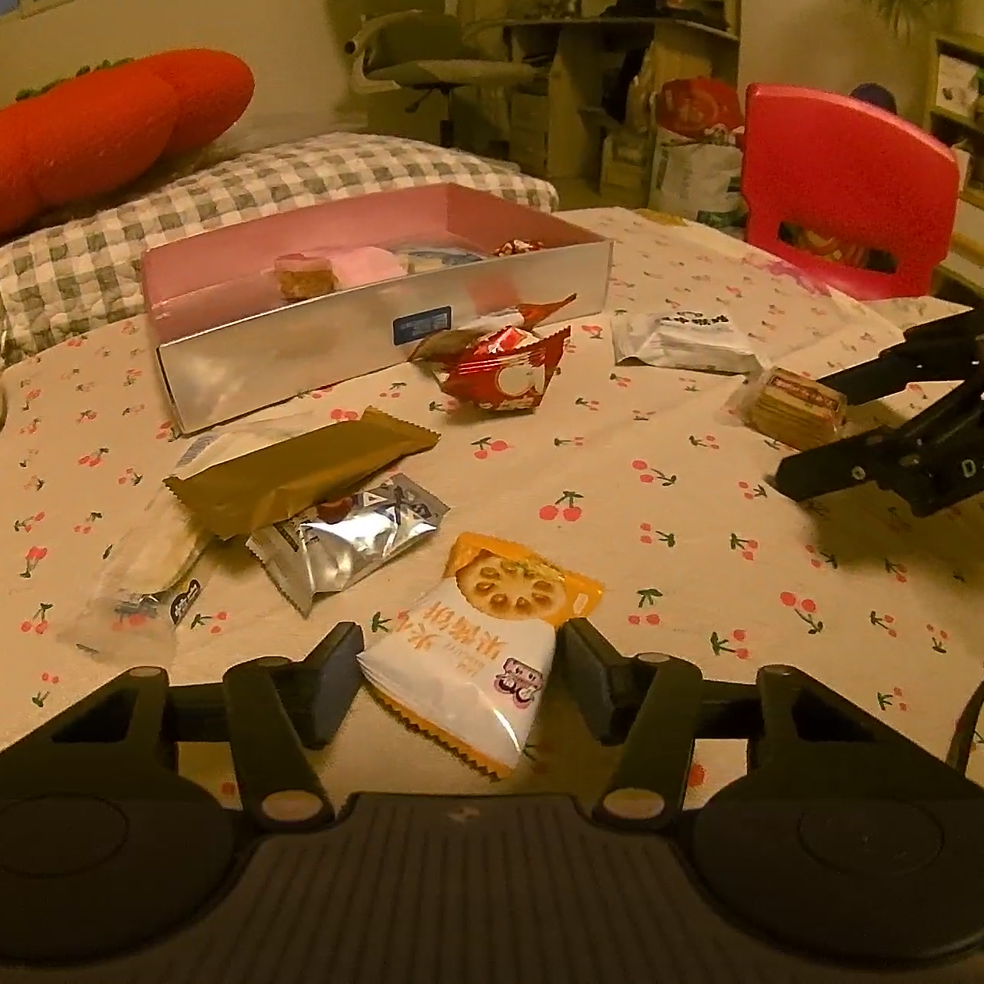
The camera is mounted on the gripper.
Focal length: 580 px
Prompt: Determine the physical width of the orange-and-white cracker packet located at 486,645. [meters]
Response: I'd estimate 0.04 meters.

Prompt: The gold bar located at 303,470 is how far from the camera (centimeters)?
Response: Its depth is about 19 centimeters.

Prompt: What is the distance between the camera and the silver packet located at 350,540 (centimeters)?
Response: 18 centimeters.

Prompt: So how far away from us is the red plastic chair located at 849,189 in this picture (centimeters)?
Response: It's 50 centimeters away.

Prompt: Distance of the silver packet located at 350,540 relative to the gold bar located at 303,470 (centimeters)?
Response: Approximately 3 centimeters.

